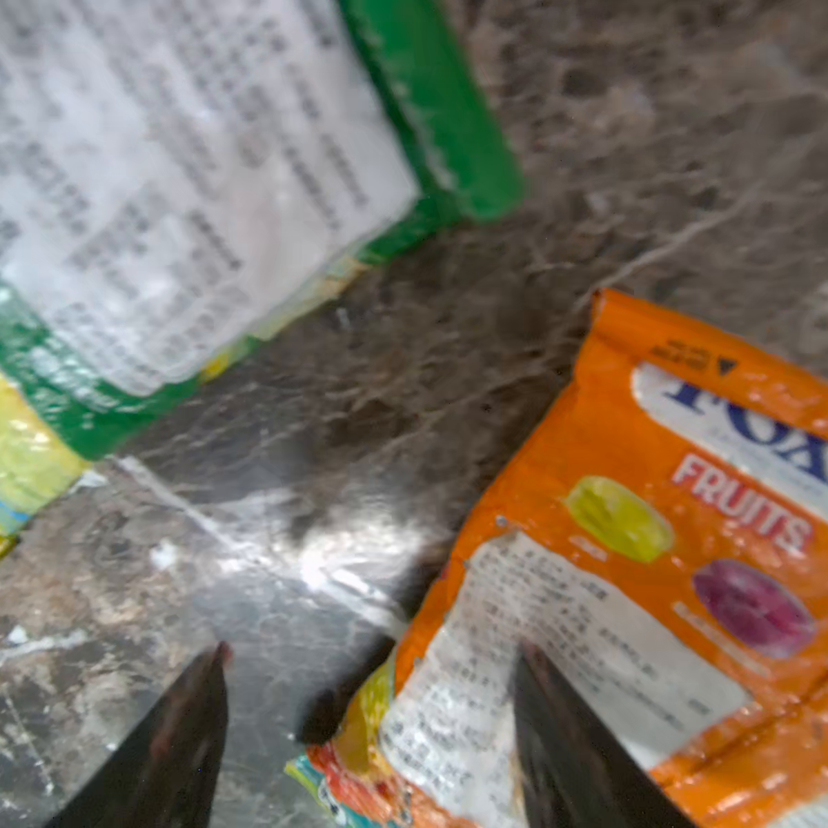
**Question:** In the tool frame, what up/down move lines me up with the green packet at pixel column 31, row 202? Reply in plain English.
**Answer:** The up/down offset of the green packet at pixel column 31, row 202 from the tool axis, in gripper coordinates, is 8.2 cm up.

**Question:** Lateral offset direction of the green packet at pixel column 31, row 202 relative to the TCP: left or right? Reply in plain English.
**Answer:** To grasp the green packet at pixel column 31, row 202, the jaws have to slide left.

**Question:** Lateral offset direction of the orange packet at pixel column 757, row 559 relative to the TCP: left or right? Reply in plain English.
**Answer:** To grasp the orange packet at pixel column 757, row 559, the jaws have to slide right.

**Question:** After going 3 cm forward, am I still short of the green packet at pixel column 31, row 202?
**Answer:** no

